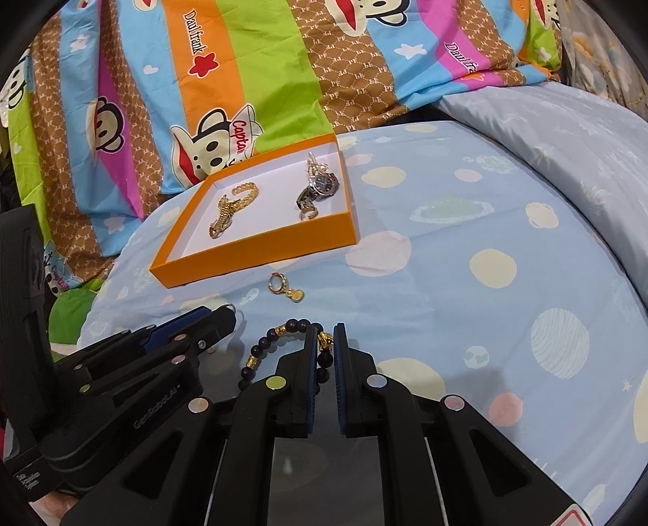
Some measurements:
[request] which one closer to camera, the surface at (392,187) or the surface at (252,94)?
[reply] the surface at (392,187)
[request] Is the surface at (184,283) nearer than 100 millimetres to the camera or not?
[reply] nope
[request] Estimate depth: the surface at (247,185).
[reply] approx. 324 millimetres
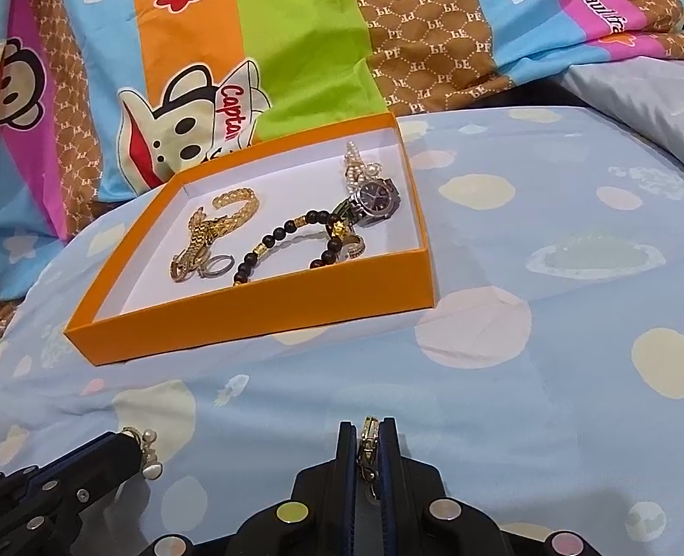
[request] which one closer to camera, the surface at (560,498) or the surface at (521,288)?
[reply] the surface at (560,498)
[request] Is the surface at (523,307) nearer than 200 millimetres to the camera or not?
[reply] yep
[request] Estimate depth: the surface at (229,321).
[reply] approx. 179 millimetres
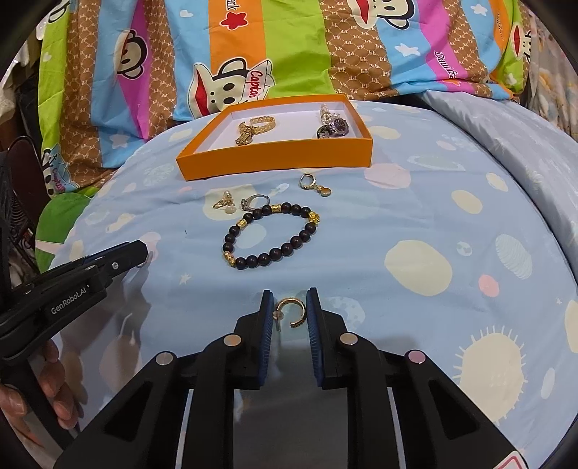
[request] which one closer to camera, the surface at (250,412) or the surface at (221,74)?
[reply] the surface at (250,412)
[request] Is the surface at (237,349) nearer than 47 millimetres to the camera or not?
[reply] nope
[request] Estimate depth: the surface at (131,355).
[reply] approx. 112 millimetres
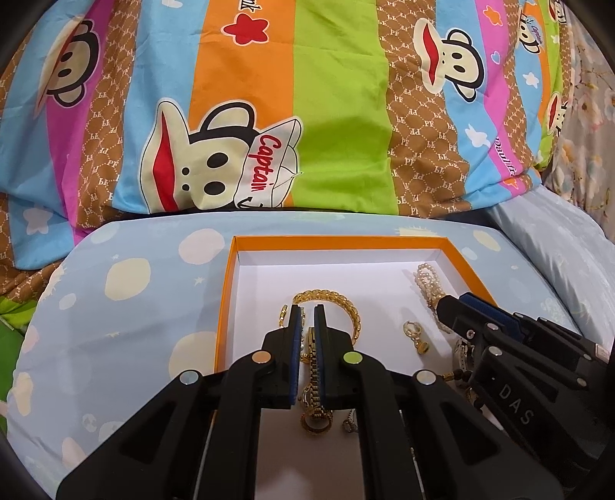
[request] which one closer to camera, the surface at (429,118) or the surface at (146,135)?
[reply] the surface at (146,135)
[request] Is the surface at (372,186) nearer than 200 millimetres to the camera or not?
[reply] nope
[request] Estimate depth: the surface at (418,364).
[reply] approx. 140 millimetres
